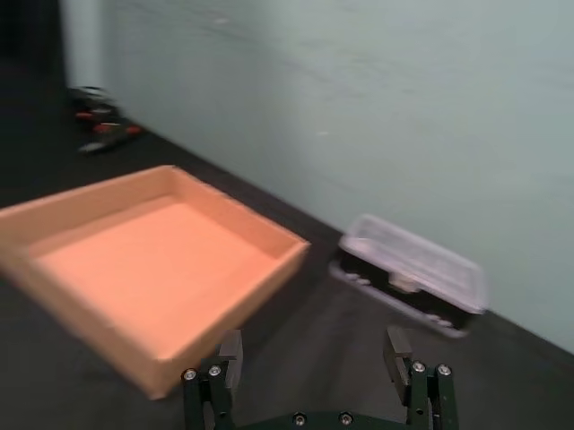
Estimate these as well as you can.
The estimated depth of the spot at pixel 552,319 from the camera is 65 cm.
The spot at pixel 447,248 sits 70 cm from the camera.
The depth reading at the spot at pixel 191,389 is 13 cm.
